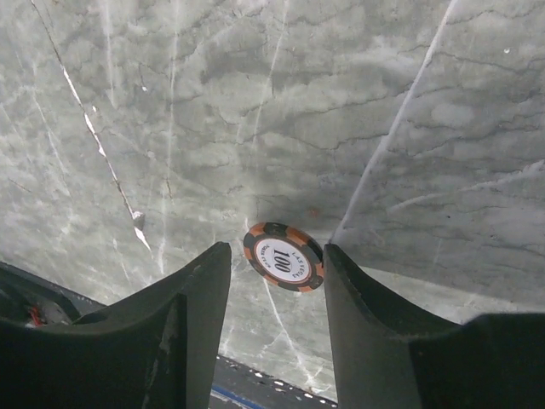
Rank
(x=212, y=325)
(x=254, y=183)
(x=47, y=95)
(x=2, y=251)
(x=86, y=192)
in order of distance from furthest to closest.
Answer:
1. (x=2, y=251)
2. (x=86, y=192)
3. (x=47, y=95)
4. (x=254, y=183)
5. (x=212, y=325)

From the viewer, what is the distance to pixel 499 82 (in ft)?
0.282

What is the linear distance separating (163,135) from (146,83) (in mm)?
21

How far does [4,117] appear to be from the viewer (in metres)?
0.206

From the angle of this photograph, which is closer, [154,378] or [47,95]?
[154,378]

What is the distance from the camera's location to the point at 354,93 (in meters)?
0.105

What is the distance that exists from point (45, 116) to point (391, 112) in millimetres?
170

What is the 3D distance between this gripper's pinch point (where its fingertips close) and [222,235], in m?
0.039

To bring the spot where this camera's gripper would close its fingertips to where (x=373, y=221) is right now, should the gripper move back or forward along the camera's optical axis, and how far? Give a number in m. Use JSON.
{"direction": "back", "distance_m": 0.019}

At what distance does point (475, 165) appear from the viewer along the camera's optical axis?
0.101 metres

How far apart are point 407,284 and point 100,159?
15.5 centimetres

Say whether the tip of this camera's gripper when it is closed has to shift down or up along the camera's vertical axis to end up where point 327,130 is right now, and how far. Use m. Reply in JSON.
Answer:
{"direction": "up", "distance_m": 0.041}

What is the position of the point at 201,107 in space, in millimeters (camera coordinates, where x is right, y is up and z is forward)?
(-26, 35, 136)

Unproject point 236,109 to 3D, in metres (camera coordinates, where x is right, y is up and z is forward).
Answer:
(-0.012, 0.033, 0.129)

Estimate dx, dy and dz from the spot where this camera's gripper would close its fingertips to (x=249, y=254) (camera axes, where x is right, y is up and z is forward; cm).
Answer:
(-1.2, -0.5, 2.4)

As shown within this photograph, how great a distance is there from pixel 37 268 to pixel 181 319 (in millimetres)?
337

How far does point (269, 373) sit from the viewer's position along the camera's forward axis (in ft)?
0.845

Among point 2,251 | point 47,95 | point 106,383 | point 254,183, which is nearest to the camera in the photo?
point 106,383

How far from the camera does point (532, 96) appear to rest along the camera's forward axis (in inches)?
3.32

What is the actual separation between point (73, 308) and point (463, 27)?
401mm

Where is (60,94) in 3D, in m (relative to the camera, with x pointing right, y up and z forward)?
(-0.096, 0.050, 0.170)

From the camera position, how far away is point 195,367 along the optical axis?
10.0cm

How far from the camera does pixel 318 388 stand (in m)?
0.237

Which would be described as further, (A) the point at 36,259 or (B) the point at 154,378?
(A) the point at 36,259

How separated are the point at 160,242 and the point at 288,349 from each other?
0.324 feet

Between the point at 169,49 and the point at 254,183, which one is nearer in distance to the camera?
the point at 169,49

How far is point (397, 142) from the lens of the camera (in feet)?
0.354
